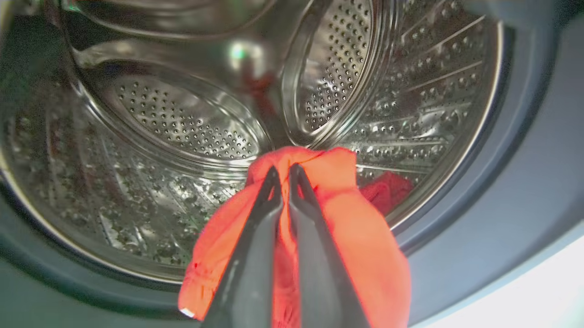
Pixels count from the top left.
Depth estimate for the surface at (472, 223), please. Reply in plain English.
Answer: The distance between the camera and the surface at (472, 223) comes out to 7.9 inches.
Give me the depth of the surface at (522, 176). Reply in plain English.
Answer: The distance between the camera and the surface at (522, 176) comes out to 6.4 inches.
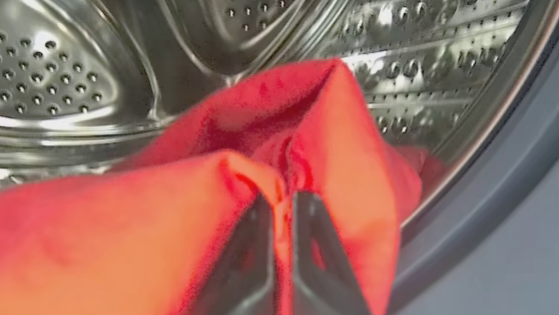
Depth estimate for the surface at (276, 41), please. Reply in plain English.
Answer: The distance between the camera and the surface at (276, 41) comes out to 18.2 inches.
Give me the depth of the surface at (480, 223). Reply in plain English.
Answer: The distance between the camera and the surface at (480, 223) comes out to 8.6 inches.
